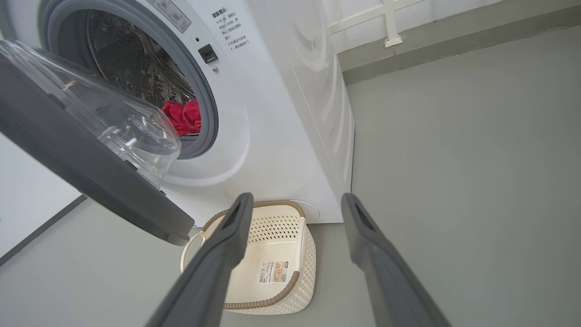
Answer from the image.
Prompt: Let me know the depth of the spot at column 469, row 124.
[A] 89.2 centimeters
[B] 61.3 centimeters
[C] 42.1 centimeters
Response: [B]

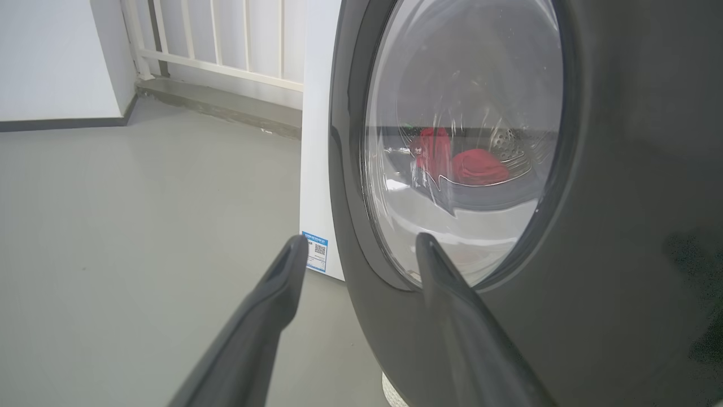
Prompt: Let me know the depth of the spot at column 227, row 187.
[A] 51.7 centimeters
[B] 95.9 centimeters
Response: [B]

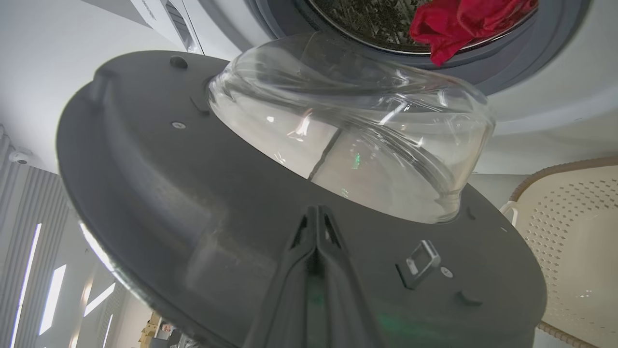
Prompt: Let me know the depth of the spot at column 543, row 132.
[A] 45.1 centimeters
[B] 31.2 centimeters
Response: [B]

